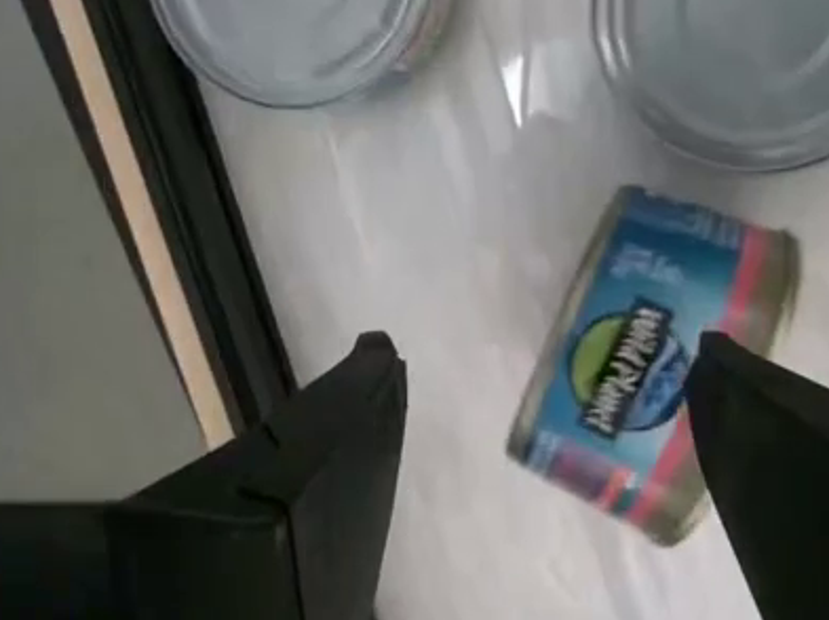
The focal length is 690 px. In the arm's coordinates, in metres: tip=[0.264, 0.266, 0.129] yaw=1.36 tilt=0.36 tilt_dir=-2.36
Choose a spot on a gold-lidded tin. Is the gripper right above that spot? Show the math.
Gold-lidded tin: pixel (589, 448)
Where the gripper would land: (590, 303)
Error right in the image ≈ 0.002 m
Error up in the image ≈ -0.031 m
Image right, in the arm's axes = (cos(yaw), sin(yaw)) = (cos(1.36), sin(1.36)) = (0.209, 0.978)
Image up, in the arm's axes = (-sin(yaw), cos(yaw)) = (-0.978, 0.209)
Move = error right * image right + error up * image up = 0.002 * (0.209, 0.978) + (-0.031) * (-0.978, 0.209) = (0.031, -0.005) m
Target = tip + move = (0.264, 0.266) + (0.031, -0.005) = (0.295, 0.261) m
Length of the move = sqrt(0.031^2 + (-0.005)^2) = 0.031 m
Lined up (within 0.02 m)? 0.031 >= 0.02, so no
